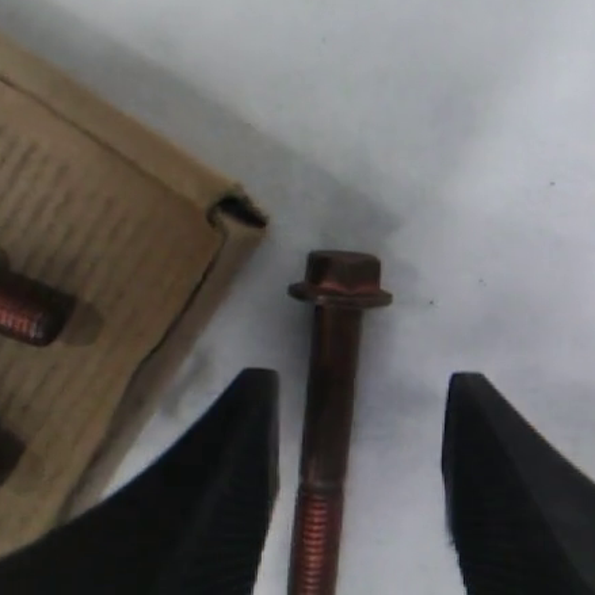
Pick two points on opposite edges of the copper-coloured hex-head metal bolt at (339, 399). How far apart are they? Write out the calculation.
True span ≈ 5.9 cm
Opposite edges: (339, 547), (340, 251)
Span in the image = √((340 − 339)² + (547 − 251)²) = 296 px
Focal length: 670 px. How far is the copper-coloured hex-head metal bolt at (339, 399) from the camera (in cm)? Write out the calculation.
Depth = focal length × true span / span in the image = 670 × 5.9 / 296 = 13.4 cm
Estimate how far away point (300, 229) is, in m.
0.141
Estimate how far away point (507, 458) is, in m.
0.087
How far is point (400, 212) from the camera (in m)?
0.141
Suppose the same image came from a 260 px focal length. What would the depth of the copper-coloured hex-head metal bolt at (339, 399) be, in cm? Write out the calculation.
Depth = focal length × true span / span in the image = 260 × 5.9 / 296 = 5.2 cm
